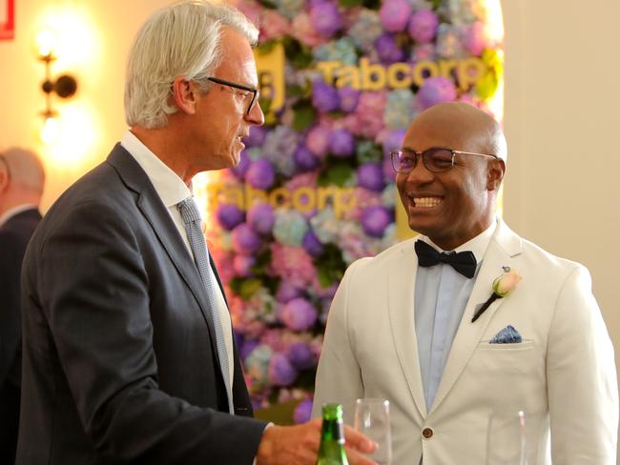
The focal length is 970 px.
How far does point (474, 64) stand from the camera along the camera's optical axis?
4066 mm

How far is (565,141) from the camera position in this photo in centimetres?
414

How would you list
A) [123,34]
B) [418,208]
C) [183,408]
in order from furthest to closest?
[123,34]
[418,208]
[183,408]

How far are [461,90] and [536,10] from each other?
0.52 meters

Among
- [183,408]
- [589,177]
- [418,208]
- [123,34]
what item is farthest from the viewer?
[123,34]

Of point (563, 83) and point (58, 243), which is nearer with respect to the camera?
point (58, 243)

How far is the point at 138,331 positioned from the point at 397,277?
0.97 metres

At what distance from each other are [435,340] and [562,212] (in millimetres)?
1814

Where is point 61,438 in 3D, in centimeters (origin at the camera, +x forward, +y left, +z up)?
(199, 51, -42)

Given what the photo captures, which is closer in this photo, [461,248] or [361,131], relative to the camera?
[461,248]

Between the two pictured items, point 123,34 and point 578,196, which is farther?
point 123,34

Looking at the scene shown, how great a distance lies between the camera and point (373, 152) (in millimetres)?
4180

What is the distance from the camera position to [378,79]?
4.19 metres

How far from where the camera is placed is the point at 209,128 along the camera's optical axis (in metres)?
2.25

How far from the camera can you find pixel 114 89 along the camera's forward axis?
202 inches

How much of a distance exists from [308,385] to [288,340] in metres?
0.22

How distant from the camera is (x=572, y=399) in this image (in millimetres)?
2379

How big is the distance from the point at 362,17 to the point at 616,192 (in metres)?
1.31

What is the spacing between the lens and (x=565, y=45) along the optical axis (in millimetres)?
4160

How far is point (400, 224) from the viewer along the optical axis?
417 centimetres

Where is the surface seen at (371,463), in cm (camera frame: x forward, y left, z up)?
(167, -11, -40)

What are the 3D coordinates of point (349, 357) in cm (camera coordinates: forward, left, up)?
(266, -11, -34)

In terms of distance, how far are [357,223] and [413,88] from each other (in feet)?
2.07
